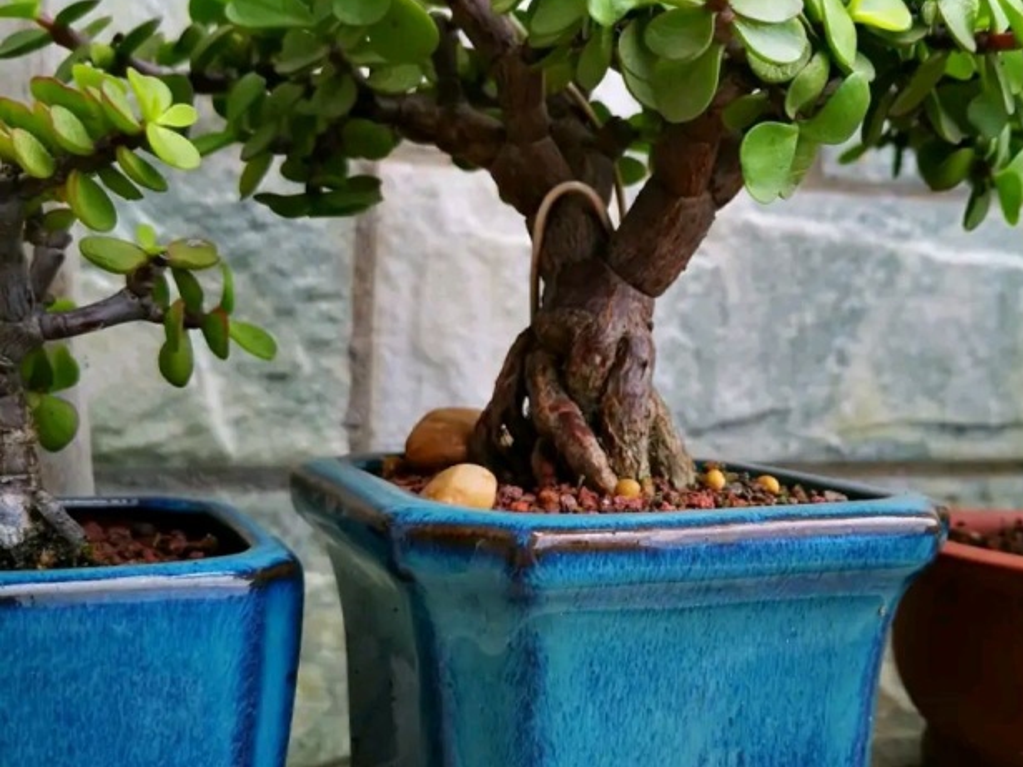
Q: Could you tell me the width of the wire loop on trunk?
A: I'd say 16 mm.
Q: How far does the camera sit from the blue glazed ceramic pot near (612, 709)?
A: It's about 374 mm away.
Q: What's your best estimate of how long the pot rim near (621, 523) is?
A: around 124 mm
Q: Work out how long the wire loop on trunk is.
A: I'd put the wire loop on trunk at 32 mm.
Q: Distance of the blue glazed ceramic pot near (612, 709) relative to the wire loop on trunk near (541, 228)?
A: I'd say 104 mm.
